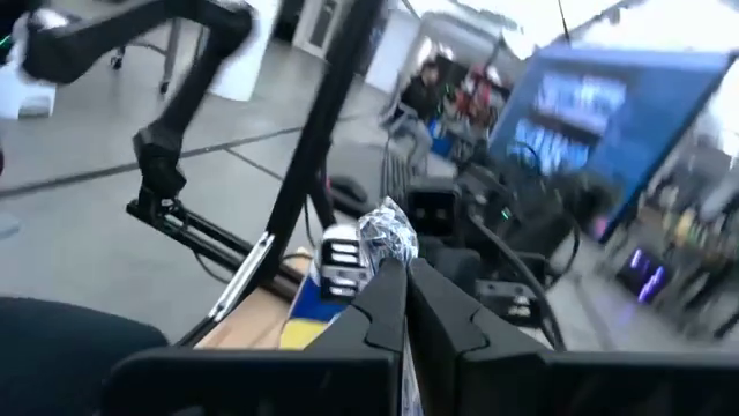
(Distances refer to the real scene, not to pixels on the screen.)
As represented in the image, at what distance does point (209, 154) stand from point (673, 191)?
200.89 inches

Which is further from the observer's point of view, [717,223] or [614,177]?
[717,223]

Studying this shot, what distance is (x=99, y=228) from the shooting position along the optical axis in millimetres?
1761

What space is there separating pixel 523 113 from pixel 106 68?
12.753 feet

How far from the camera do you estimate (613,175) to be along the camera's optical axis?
31.34 inches

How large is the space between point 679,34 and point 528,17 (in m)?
1.41

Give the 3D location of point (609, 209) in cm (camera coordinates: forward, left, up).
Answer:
(52.4, -33.5, 0.0)

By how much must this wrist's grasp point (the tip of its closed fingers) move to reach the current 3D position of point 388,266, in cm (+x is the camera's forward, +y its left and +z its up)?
(-1.1, 0.6, 0.4)

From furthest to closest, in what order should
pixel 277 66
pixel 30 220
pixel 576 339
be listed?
pixel 277 66
pixel 576 339
pixel 30 220

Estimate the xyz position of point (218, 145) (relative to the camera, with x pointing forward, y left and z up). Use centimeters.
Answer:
(311.7, 125.7, 53.5)

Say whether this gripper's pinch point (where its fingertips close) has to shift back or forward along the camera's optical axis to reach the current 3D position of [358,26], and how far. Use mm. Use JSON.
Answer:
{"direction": "forward", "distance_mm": 378}

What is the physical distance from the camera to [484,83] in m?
3.92

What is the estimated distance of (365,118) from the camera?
481.7 cm

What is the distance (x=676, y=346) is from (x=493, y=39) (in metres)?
3.60

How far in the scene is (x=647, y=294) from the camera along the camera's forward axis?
421.0 cm

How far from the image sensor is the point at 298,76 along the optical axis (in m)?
5.65

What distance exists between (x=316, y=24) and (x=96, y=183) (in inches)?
166.83

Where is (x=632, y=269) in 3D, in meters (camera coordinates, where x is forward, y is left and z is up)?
(4.333, -3.047, -0.701)

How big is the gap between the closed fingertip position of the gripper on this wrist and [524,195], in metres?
0.42

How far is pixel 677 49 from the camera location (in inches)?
28.72

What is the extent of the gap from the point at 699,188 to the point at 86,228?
18.630ft

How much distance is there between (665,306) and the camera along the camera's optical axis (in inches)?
165.11

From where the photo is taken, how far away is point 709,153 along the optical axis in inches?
166.30

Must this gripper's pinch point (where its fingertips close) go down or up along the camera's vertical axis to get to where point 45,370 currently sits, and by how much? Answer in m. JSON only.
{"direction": "down", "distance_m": 0.175}

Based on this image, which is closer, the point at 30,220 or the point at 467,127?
the point at 30,220

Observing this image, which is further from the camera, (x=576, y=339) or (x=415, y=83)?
(x=415, y=83)

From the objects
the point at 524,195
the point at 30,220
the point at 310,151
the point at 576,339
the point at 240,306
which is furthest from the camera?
the point at 576,339
